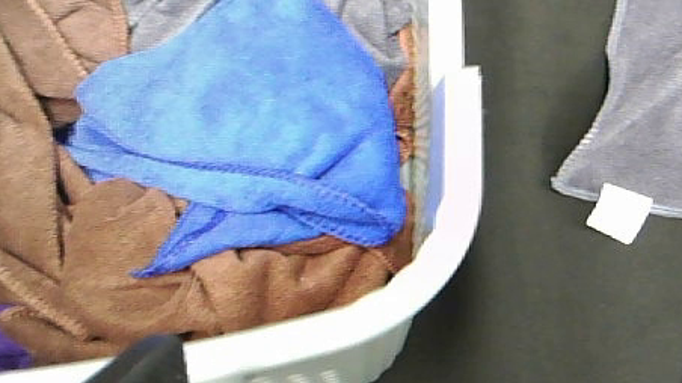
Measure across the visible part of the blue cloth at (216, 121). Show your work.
Physical size ~ 15.4 cm
Edges: (68, 142), (388, 99)
Apparent size = sqrt((388 - 68)**2 + (142 - 99)**2) = 323 px
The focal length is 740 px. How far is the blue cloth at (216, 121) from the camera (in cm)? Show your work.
Distance = focal length * physical size / apparent size = 740 * 15.4 / 323 = 35.3 cm
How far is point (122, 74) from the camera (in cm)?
35.6
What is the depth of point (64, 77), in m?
0.355
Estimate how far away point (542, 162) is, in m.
0.406
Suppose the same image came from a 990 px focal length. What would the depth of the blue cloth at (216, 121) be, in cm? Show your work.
Distance = focal length * physical size / apparent size = 990 * 15.4 / 323 = 47.2 cm
